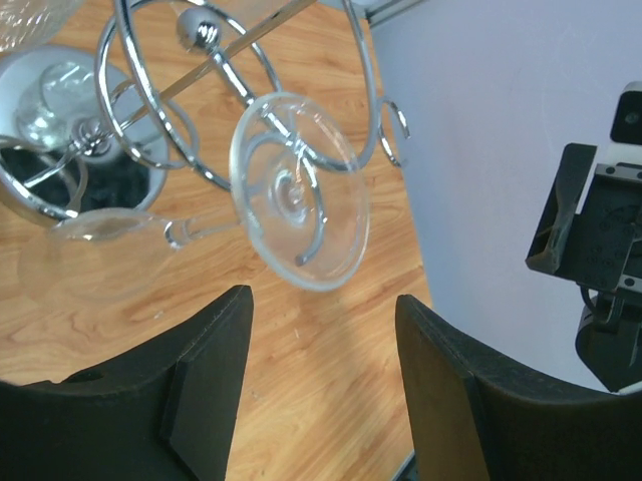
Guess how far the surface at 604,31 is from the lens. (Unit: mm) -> 621 mm
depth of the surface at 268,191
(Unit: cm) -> 13.7 cm
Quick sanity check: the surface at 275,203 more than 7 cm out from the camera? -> Yes
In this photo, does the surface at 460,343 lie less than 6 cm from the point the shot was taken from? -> No
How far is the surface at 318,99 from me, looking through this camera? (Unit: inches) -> 24.1 in
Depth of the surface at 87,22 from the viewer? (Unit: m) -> 0.369 m
